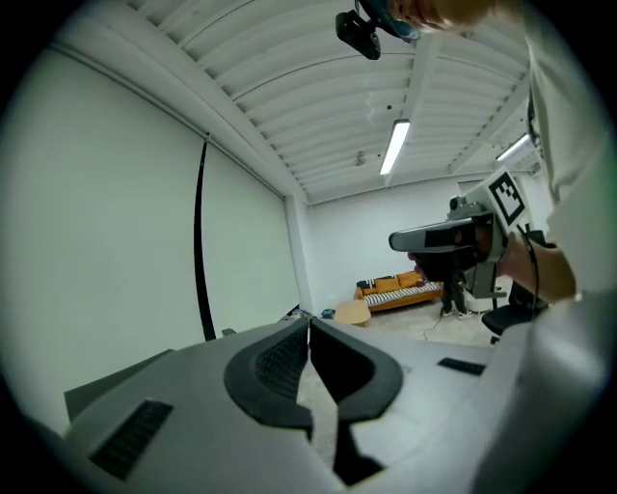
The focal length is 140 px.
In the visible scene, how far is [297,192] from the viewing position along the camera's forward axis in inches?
118.85

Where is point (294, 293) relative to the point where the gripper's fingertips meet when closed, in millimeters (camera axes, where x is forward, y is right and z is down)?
(2325, -263, 747)

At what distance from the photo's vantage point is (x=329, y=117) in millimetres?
1514

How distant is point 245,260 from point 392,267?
323.5 cm

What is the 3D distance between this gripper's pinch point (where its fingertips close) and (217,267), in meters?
1.233

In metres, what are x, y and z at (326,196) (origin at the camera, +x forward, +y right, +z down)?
(3.636, 0.437, -1.317)

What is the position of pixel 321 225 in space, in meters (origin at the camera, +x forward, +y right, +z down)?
(3.696, 0.310, -0.564)

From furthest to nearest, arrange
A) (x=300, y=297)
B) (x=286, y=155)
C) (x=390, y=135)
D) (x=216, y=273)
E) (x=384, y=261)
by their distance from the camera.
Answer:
(x=384, y=261) > (x=300, y=297) > (x=286, y=155) > (x=390, y=135) > (x=216, y=273)

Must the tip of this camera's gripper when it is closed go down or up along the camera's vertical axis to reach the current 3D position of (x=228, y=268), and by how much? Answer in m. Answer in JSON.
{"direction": "down", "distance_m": 0.138}

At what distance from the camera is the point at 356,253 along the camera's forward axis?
3453 millimetres

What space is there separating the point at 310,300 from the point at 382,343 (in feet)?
8.754

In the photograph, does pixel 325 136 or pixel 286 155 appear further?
pixel 286 155

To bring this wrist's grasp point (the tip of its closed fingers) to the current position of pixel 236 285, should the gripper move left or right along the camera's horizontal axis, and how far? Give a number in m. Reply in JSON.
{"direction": "left", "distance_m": 0.676}

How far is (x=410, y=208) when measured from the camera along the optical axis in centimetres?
321.4

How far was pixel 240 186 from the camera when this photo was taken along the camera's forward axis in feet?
5.169

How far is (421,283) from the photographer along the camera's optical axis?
2.615m

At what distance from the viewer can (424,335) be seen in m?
1.553

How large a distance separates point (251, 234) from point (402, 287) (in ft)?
10.391

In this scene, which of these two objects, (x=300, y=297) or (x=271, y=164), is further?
(x=300, y=297)

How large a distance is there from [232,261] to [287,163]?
196.9 centimetres

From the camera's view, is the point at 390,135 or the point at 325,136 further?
the point at 325,136

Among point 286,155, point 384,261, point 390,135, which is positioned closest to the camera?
point 390,135

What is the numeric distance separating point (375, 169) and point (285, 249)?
2.597 meters

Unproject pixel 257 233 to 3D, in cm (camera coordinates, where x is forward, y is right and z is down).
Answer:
(178.2, -65.1, -18.1)

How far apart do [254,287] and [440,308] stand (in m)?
3.179

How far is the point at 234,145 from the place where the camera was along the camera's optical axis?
134.5cm

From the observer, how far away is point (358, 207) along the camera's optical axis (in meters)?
3.531
